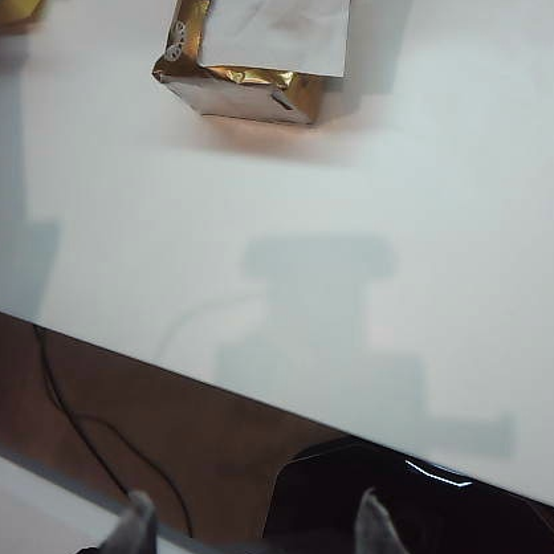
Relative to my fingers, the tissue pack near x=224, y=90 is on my left.
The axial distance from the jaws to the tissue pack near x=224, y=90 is 310mm.
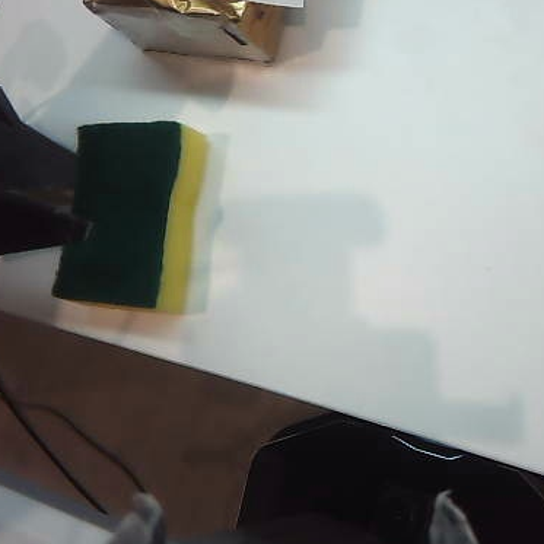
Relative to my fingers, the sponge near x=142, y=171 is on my left.
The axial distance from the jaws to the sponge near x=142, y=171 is 272mm.
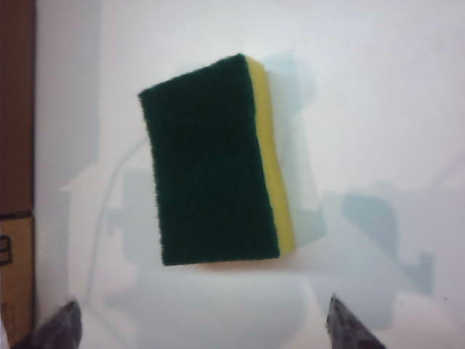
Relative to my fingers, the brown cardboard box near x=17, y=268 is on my left.
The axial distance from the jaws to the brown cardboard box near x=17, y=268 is 124mm.
